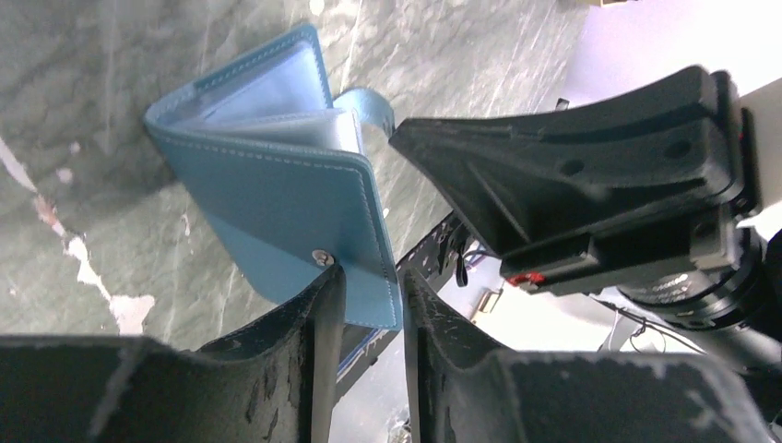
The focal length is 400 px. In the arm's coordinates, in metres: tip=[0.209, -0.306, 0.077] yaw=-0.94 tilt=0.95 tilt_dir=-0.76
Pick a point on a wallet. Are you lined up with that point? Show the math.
Wallet: at (316, 214)
Going straight down, the gripper lands at: (373, 270)
Gap right in the image ~ -0.012 m
Gap up in the image ~ 0.028 m
Image right, in the arm's axes = (cos(yaw), sin(yaw)) = (cos(-0.94), sin(-0.94)) = (0.590, -0.808)
Image up, in the arm's axes = (-sin(yaw), cos(yaw)) = (0.808, 0.590)
Move = gap right * image right + gap up * image up = -0.012 * (0.590, -0.808) + 0.028 * (0.808, 0.590) = (0.016, 0.026) m
Target = tip + move = (0.209, -0.306) + (0.016, 0.026) = (0.225, -0.280) m
Distance to move = sqrt(0.016**2 + 0.026**2) = 0.031 m
Lined up (within 0.02 m)? 0.031 >= 0.02, so no
